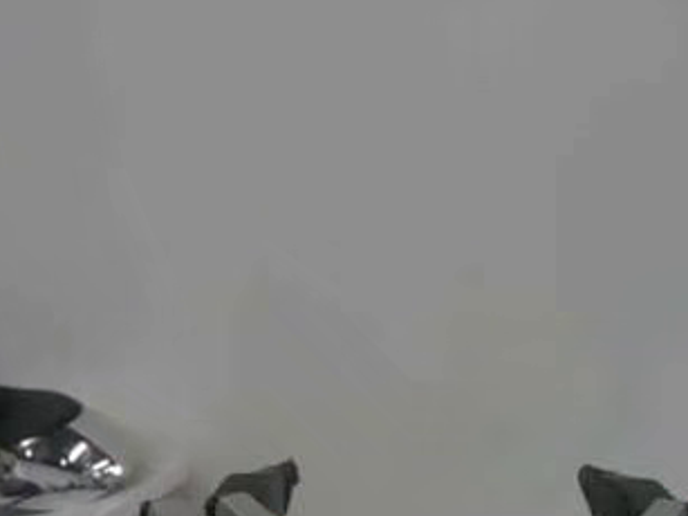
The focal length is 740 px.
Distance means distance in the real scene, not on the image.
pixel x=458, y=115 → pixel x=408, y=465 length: 33.8 cm
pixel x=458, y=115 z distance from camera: 70.4 cm
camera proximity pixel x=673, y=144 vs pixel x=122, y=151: pixel x=673, y=144
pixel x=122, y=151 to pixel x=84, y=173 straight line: 4.9 cm
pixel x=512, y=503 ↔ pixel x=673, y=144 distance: 36.4 cm
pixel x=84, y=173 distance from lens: 80.7 cm
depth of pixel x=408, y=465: 70.5 cm
